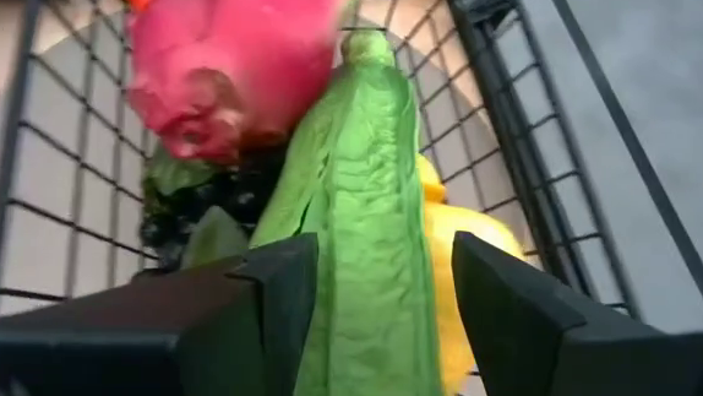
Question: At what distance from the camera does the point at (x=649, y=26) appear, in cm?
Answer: 178.6 cm

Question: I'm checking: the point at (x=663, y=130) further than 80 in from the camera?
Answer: no

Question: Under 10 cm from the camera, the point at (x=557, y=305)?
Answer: yes

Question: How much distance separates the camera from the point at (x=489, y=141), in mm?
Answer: 340 mm

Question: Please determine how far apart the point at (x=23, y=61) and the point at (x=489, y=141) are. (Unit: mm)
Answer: 311 mm

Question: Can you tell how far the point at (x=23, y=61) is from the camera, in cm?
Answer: 13.4 cm

